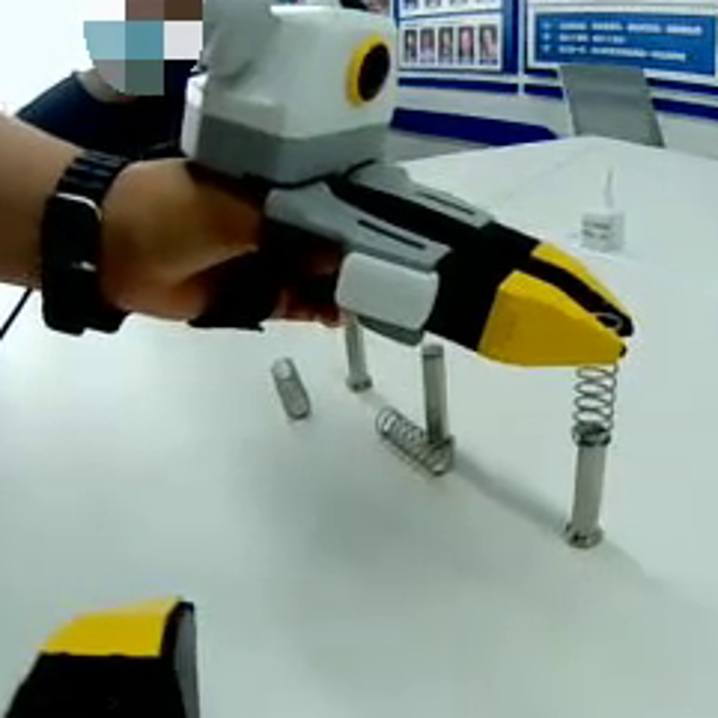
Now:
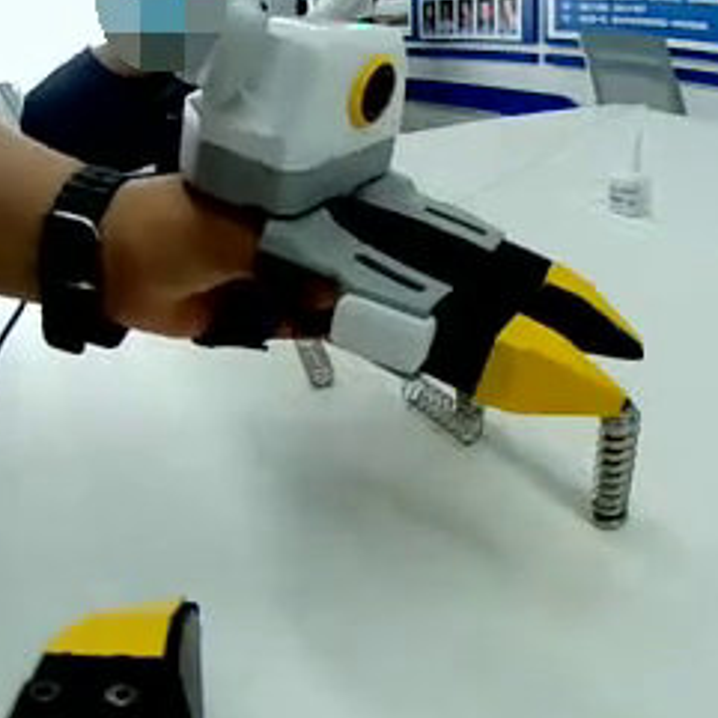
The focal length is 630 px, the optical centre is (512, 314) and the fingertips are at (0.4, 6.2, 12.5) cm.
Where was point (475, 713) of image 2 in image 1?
out of view
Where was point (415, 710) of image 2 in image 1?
out of view
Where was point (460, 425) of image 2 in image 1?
[430, 456]
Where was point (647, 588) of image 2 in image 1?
[630, 609]
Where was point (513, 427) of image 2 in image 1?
[486, 444]
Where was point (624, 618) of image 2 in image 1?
[608, 638]
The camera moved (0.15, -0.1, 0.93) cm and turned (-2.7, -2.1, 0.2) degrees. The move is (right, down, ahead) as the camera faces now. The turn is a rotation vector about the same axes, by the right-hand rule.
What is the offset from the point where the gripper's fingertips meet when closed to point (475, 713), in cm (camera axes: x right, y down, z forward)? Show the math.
Match in image 1: out of view, so can't triangulate
Depth ≈ 17.0 cm
Right of the camera ≈ -1.2 cm
Down from the camera ≈ 12.6 cm
From the fingertips = (right, down, depth) - fingertips = (-1.2, 12.6, 17.0) - (0.4, 6.2, 12.5) = (-1.6, 6.4, 4.5) cm
Between the fingers? no
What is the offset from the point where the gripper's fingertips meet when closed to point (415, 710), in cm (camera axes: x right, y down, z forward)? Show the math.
Match in image 1: out of view, so can't triangulate
Depth ≈ 17.0 cm
Right of the camera ≈ -3.1 cm
Down from the camera ≈ 12.6 cm
From the fingertips = (right, down, depth) - fingertips = (-3.1, 12.6, 17.0) - (0.4, 6.2, 12.5) = (-3.5, 6.4, 4.5) cm
Between the fingers? no
